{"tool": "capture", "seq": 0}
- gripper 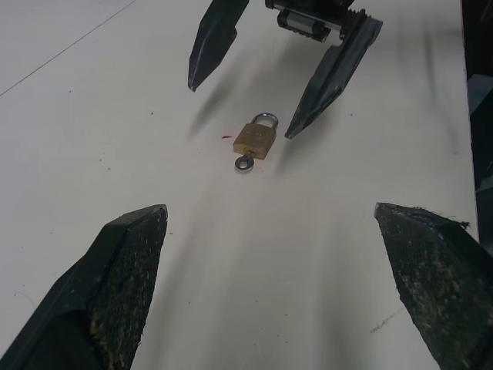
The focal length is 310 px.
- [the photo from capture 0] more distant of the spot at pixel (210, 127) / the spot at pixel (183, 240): the spot at pixel (210, 127)
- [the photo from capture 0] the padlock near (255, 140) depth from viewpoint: 209mm
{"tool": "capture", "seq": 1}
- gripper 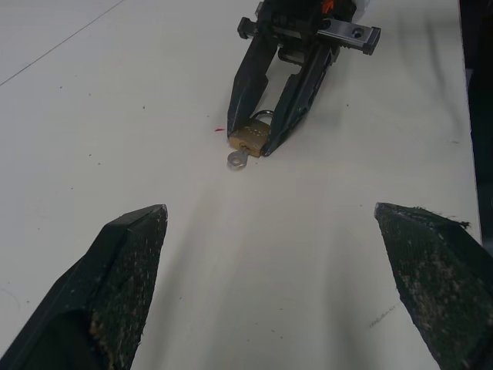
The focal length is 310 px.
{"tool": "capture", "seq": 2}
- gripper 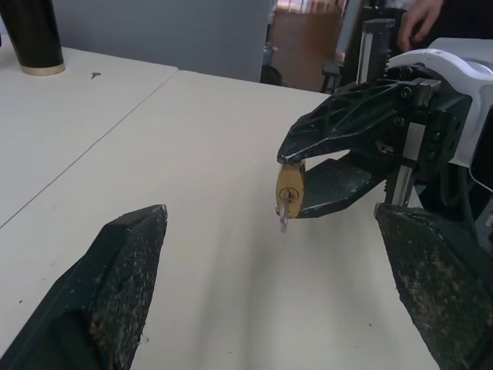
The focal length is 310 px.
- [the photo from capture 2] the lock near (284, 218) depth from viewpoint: 121mm
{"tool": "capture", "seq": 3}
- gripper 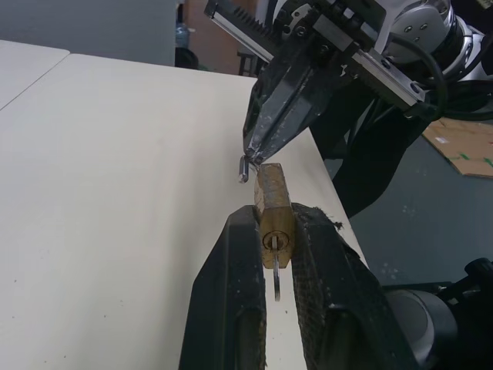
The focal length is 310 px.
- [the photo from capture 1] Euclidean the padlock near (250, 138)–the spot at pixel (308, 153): 38mm
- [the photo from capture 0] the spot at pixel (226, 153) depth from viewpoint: 212mm
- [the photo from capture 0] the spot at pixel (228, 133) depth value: 224mm
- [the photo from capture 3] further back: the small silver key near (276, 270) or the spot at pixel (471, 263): the spot at pixel (471, 263)
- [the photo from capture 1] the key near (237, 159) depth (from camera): 196mm
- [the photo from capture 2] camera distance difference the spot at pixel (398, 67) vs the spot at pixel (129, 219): 73mm
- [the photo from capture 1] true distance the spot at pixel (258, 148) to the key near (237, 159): 16mm
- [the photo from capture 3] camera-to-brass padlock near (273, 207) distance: 88mm
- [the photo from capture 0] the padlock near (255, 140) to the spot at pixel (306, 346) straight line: 129mm
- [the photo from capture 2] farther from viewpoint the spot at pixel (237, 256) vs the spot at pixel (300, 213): the spot at pixel (237, 256)
